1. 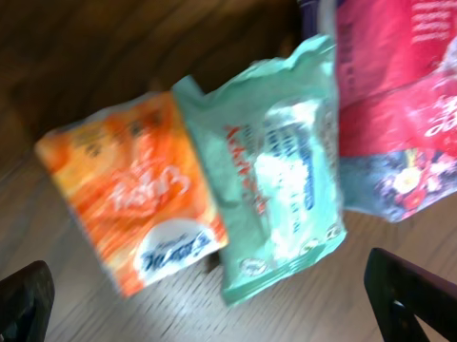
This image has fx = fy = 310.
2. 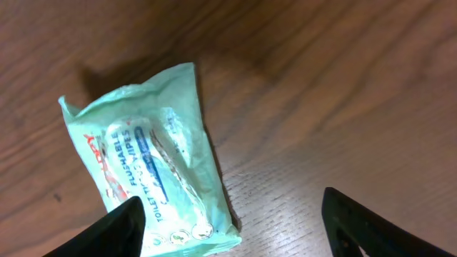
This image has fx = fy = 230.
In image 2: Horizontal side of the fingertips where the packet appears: left
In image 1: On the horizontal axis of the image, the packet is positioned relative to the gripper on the left.
